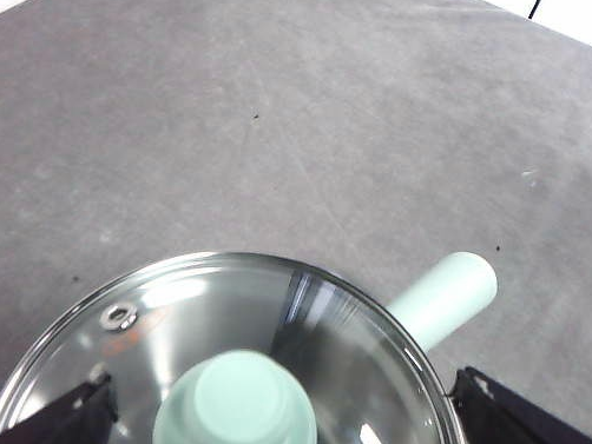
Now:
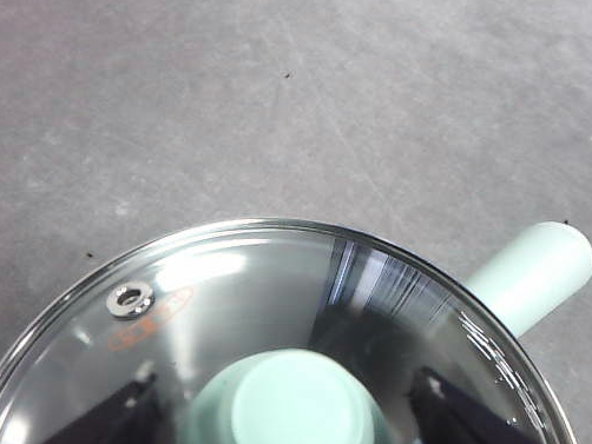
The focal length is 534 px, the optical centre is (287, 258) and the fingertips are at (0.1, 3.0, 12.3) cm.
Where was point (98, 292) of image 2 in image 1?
[93, 310]
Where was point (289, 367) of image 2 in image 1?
[236, 360]
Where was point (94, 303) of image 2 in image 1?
[91, 318]
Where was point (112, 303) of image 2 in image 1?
[105, 319]
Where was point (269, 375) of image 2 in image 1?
[221, 367]
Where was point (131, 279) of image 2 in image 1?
[119, 300]
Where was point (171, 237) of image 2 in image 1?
[152, 266]
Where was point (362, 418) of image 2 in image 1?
[286, 396]
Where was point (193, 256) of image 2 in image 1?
[170, 281]
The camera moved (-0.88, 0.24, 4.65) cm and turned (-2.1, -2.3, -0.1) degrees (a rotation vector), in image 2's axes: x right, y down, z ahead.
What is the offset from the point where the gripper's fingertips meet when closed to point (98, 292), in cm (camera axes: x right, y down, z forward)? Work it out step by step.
Same point in image 1: (93, 310)
Lens distortion: small
With the camera's turn undone = (93, 310) rotated by (2.1, 2.3, 0.1) degrees = (117, 289)
Disparity in x = 117 - 98 = 19 px
Pixels from centre = 117 - 287 = -170 px
Depth = (focal length × move right - pixels from centre × move ahead) / disparity = (534 × (-0.88) - (-170) × 4.65) / 19 = (-469.92 - (-790.5)) / 19 = 320.58 / 19 = 16.9 cm
Right of the camera = (x - centre x) × depth / focal length = (98 - 287) × 16.9 / 534 = -6.0 cm
Down from the camera = (y - centre y) × depth / focal length = (292 - 258) × 16.9 / 534 = 1.1 cm
Offset = (right, down, depth) - fingertips = (-6.0, 1.1, 16.9) - (0.1, 3.0, 12.3) = (-6.1, -1.9, 4.6) cm
Would closing now pinch that exact spot? no
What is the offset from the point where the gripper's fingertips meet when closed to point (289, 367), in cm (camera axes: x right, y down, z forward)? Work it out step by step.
Same point in image 1: (236, 360)
Lens distortion: small
With the camera's turn undone = (236, 360) rotated by (2.1, 2.3, 0.1) degrees = (258, 339)
Disparity in x = 258 - 289 = -31 px
Pixels from centre = 258 - 287 = -29 px
Depth = (focal length × move right - pixels from centre × move ahead) / disparity = (534 × (-0.88) - (-29) × 4.65) / (-31) = (-469.92 - (-134.85)) / (-31) = -335.07 / (-31) = 10.8 cm
Right of the camera = (x - centre x) × depth / focal length = (289 - 287) × 10.8 / 534 = 0.0 cm
Down from the camera = (y - centre y) × depth / focal length = (367 - 258) × 10.8 / 534 = 2.2 cm
Offset = (right, down, depth) - fingertips = (0.0, 2.2, 10.8) - (0.1, 3.0, 12.3) = (-0.1, -0.8, -1.5) cm
Would closing now pinch that exact spot? maybe
